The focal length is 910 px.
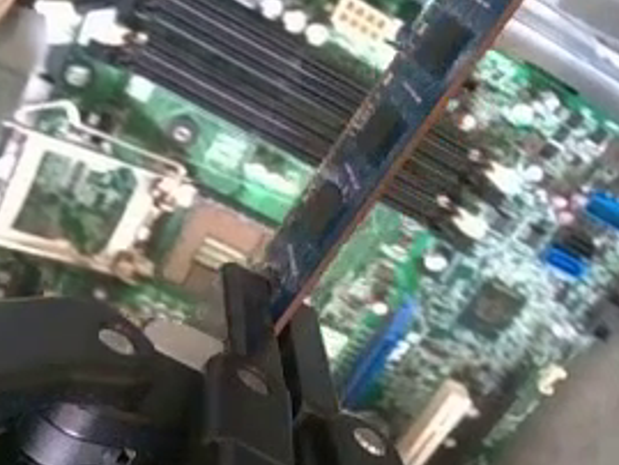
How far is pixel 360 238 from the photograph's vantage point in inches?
14.49

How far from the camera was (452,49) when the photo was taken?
14.4 centimetres

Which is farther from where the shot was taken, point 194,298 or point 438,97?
point 194,298

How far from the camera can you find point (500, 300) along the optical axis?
0.384m

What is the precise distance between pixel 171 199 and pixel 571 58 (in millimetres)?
158

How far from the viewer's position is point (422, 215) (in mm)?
360

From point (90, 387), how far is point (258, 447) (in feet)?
0.066

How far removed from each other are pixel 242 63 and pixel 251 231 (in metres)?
0.065

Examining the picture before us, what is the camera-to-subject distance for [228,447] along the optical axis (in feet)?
0.310

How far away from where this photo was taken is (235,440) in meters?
0.100

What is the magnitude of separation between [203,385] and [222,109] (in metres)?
0.234

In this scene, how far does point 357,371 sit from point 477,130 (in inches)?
4.31

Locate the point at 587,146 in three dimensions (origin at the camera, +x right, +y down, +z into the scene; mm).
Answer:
(105, -31, 362)

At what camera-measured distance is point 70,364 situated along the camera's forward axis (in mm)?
99

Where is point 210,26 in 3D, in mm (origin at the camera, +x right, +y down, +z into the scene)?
(-35, -71, 326)

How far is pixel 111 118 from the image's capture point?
0.337m

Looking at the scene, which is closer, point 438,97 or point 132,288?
point 438,97

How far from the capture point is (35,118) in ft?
1.052

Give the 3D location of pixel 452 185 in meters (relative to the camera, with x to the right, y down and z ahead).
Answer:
(0.053, -0.017, 0.356)

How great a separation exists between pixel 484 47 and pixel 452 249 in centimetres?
23.8
